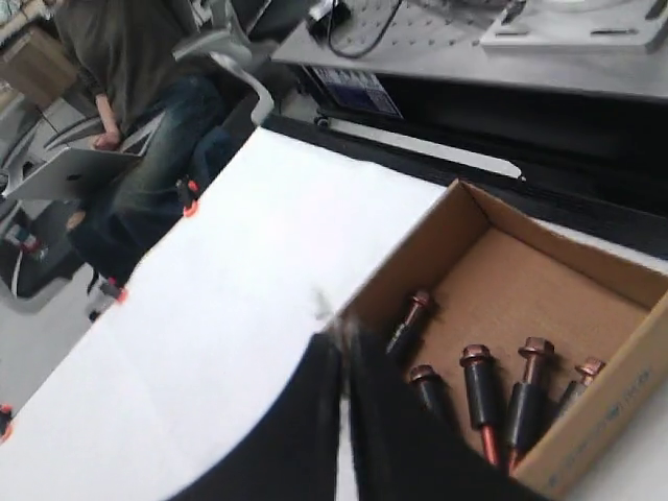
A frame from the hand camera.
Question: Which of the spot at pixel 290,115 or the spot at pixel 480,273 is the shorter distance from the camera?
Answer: The spot at pixel 480,273

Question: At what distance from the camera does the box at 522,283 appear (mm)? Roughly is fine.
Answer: 322 mm

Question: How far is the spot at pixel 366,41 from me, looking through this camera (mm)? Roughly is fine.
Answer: 515 mm

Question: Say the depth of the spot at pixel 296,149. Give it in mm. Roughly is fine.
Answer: 584 mm

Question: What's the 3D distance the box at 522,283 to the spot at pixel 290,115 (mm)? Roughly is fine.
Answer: 451 mm

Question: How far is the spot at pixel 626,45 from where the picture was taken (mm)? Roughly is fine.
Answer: 304 mm

